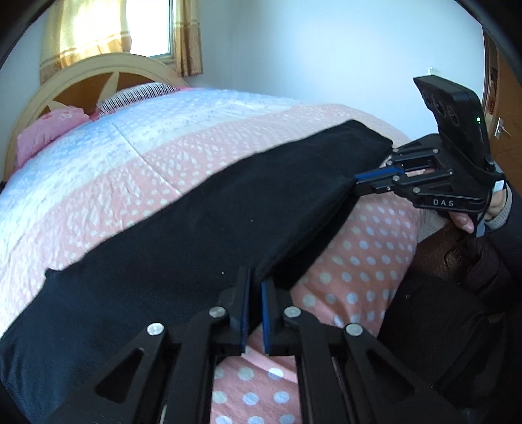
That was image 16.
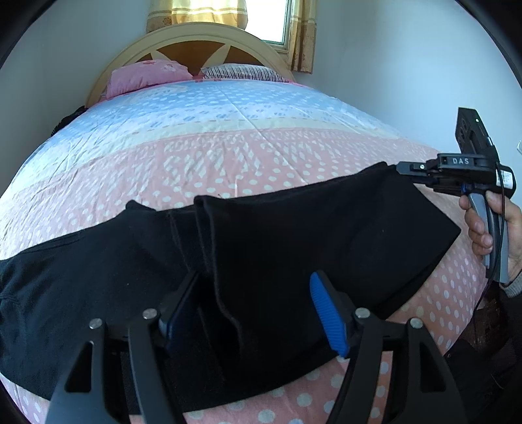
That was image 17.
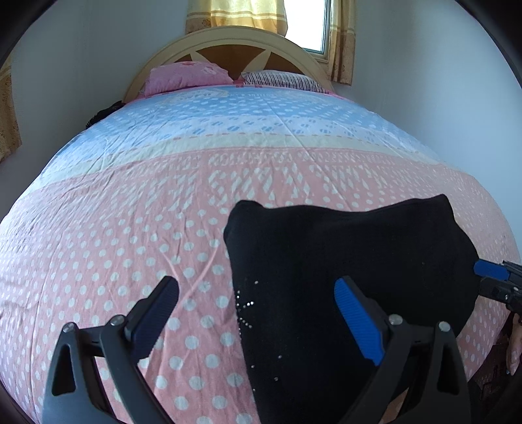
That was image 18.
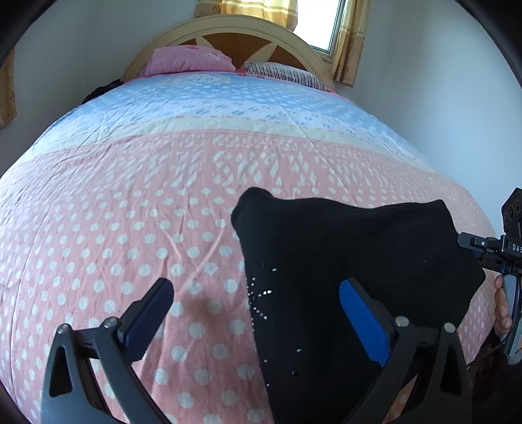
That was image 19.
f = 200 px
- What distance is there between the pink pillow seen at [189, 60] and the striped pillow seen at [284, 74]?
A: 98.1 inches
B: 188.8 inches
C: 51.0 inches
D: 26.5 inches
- D
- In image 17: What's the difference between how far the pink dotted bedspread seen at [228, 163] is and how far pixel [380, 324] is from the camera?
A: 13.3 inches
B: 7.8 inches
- B
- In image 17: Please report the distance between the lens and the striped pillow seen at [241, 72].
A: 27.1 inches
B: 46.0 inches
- B
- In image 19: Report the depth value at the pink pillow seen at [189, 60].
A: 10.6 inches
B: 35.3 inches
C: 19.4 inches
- B
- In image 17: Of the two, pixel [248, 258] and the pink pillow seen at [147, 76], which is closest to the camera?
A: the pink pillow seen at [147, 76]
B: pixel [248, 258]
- B
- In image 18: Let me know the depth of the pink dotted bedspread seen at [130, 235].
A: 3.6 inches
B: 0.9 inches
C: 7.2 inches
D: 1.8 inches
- C
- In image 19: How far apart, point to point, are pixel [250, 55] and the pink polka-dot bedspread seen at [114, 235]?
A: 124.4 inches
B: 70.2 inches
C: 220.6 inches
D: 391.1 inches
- B
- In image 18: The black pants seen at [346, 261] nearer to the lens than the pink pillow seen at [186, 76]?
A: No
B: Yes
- B
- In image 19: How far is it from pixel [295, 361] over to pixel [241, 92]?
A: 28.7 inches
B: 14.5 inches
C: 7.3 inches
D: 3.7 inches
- A
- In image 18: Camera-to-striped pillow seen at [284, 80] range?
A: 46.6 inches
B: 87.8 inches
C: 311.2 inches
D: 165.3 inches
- A
